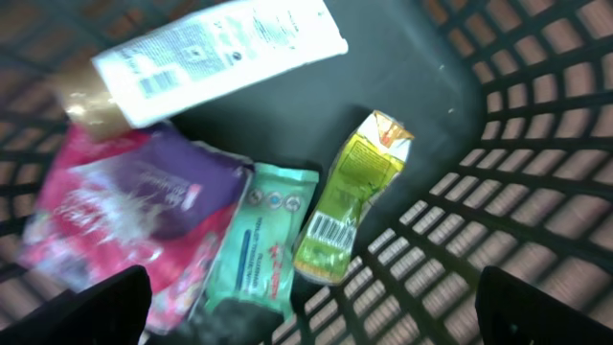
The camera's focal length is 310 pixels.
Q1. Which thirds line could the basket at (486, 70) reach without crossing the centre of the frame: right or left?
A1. right

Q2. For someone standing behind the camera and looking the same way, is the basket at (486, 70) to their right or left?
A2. right

